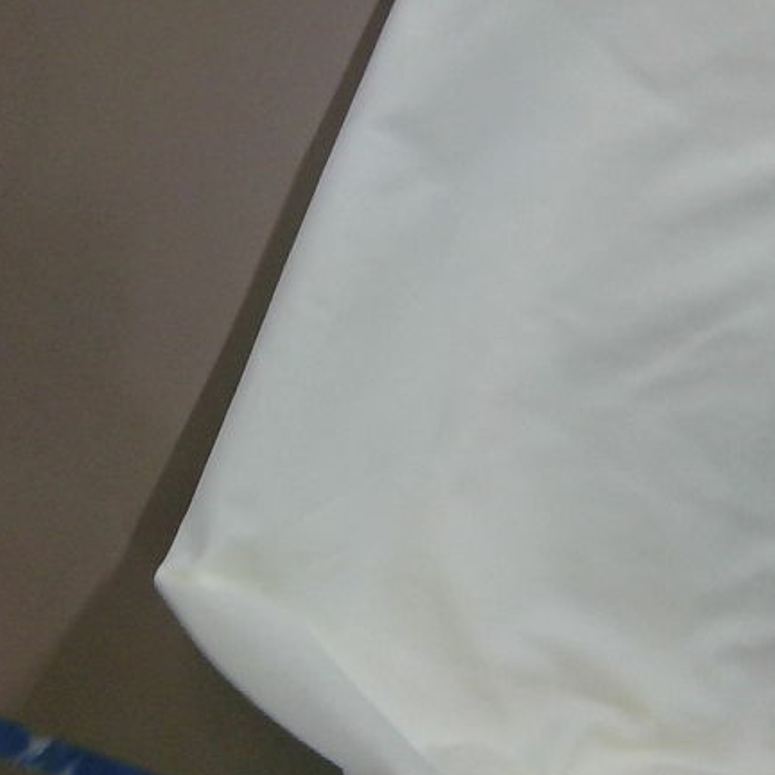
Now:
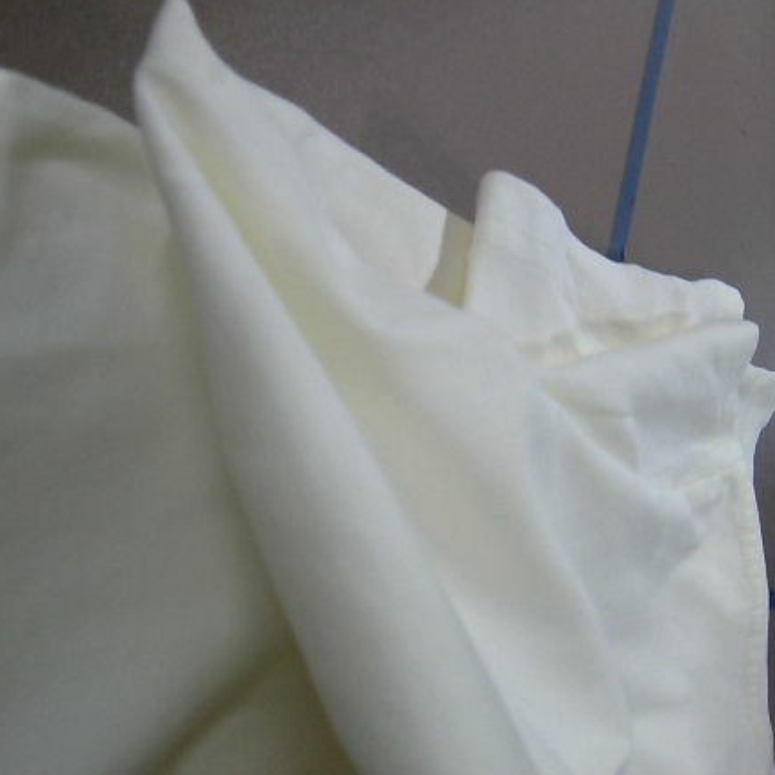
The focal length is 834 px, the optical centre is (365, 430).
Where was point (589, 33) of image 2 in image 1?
out of view
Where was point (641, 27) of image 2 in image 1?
out of view
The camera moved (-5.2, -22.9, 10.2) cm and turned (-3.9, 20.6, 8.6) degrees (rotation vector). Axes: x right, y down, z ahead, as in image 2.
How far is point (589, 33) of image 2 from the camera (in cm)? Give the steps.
Match in image 1: out of view, so can't triangulate
Estimated depth: about 27.8 cm
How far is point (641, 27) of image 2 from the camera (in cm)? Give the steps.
Match in image 1: out of view, so can't triangulate
Estimated depth: about 30.0 cm
